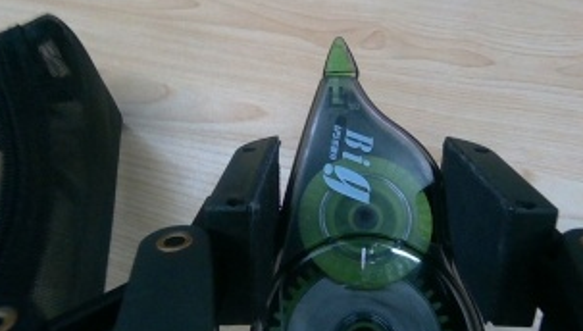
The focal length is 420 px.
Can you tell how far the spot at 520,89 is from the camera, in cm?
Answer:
18.2 cm.
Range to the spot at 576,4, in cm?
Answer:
20.4 cm.
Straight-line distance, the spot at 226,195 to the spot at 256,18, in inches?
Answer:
6.9 in.
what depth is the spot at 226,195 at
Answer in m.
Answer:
0.077 m.
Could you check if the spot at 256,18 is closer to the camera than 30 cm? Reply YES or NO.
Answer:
YES.
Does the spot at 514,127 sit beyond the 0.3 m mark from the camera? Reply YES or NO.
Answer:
NO.
